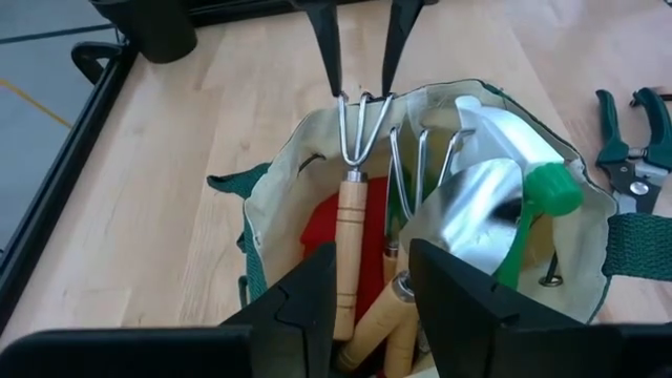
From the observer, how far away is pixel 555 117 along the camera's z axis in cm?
34.9

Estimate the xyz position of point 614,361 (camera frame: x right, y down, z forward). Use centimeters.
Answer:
(2.9, 1.8, 3.6)

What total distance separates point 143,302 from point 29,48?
297.9 cm

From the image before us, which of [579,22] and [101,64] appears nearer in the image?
[579,22]

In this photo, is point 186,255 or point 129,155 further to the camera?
point 129,155

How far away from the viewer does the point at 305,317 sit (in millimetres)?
61

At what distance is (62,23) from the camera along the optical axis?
2.432 metres

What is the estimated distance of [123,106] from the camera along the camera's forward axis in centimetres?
45.3

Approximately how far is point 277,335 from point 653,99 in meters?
0.423

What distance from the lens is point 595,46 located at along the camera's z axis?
396mm

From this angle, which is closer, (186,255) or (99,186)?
(186,255)

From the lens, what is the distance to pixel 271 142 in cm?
38.2

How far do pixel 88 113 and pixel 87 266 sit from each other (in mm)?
218

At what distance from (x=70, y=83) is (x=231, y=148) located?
7.483 feet

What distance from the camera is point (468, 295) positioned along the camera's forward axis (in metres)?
0.068

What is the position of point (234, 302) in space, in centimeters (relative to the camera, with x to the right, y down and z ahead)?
(-8.8, 9.4, 28.8)

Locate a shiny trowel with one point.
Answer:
(478, 200)

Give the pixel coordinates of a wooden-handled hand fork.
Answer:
(349, 211)

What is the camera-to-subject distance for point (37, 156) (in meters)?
1.693
